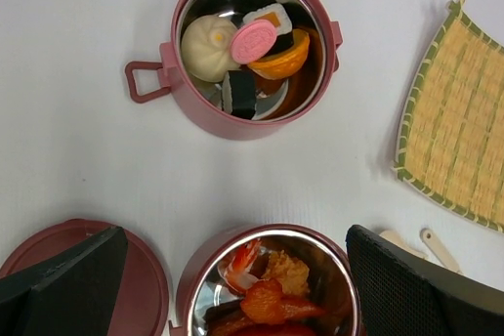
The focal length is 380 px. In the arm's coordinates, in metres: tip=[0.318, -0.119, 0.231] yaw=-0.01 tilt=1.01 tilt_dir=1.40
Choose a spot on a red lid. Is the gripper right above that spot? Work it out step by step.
Red lid: at (140, 315)
Spot straight below the gripper: (178, 233)
Error right in the picture ≈ -0.032 m
Error up in the picture ≈ -0.073 m
Picture right, in the arm's axes = (cos(yaw), sin(yaw)) = (cos(-0.01), sin(-0.01)) = (1.000, -0.010)
Picture up, in the arm's axes = (-sin(yaw), cos(yaw)) = (0.010, 1.000)
Move = error right × picture right + error up × picture up = -0.032 × (1.000, -0.010) + (-0.073) × (0.010, 1.000) = (-0.033, -0.073) m
Target = tip + move = (0.318, -0.119) + (-0.033, -0.073) = (0.285, -0.192) m
Length of the move = √((-0.033)² + (-0.073)²) = 0.080 m
Lined up (within 0.02 m)? 0.080 ≥ 0.02, so no
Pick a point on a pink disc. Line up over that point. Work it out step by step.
Pink disc: at (252, 41)
Spot straight below the gripper: (178, 233)
Error right in the picture ≈ 0.054 m
Error up in the picture ≈ 0.164 m
Picture right, in the arm's axes = (cos(yaw), sin(yaw)) = (cos(-0.01), sin(-0.01)) = (1.000, -0.010)
Picture up, in the arm's axes = (-sin(yaw), cos(yaw)) = (0.010, 1.000)
Move = error right × picture right + error up × picture up = 0.054 × (1.000, -0.010) + 0.164 × (0.010, 1.000) = (0.056, 0.163) m
Target = tip + move = (0.318, -0.119) + (0.056, 0.163) = (0.374, 0.044) m
Length of the move = √(0.056² + 0.163²) = 0.172 m
Already lined up (within 0.02 m)? 0.172 ≥ 0.02, so no
